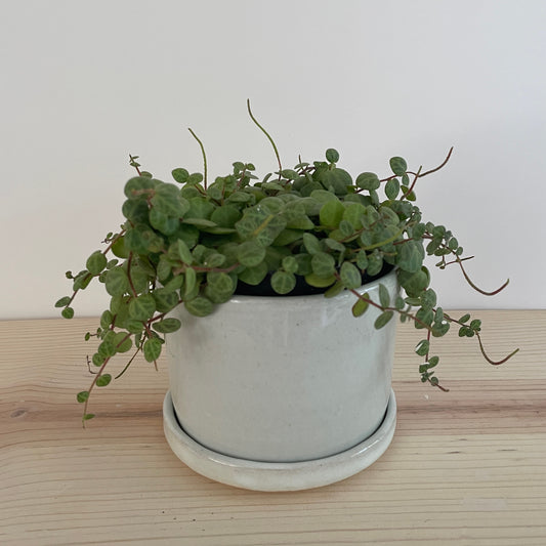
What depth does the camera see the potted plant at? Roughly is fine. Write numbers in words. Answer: Fifty-one centimetres.
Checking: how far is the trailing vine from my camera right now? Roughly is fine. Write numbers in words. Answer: Forty-nine centimetres.
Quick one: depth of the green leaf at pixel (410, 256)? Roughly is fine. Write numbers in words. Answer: Fifty-three centimetres.
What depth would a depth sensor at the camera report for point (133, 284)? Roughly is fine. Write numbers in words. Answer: Fifty-three centimetres.
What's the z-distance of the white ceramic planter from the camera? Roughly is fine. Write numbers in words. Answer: Fifty-three centimetres.
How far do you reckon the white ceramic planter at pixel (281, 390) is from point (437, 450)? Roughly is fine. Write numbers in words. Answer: Fourteen centimetres.
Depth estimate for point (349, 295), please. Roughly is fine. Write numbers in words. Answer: Fifty-two centimetres.
